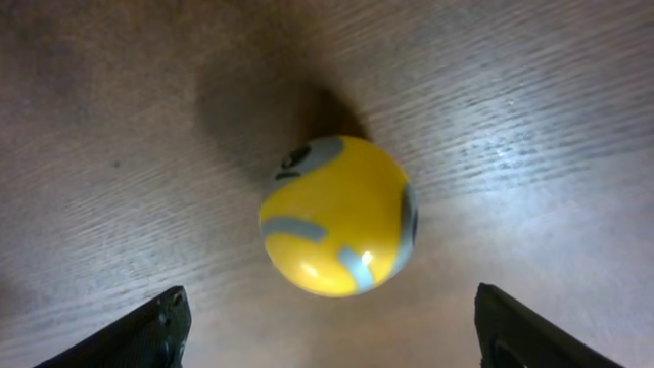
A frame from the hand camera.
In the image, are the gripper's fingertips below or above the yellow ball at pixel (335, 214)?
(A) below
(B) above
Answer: A
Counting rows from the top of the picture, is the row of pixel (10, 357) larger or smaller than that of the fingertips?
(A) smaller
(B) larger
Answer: B
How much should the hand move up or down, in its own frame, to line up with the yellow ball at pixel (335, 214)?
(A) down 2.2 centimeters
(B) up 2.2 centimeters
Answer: B
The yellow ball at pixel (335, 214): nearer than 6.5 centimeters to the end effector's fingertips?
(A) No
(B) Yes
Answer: B
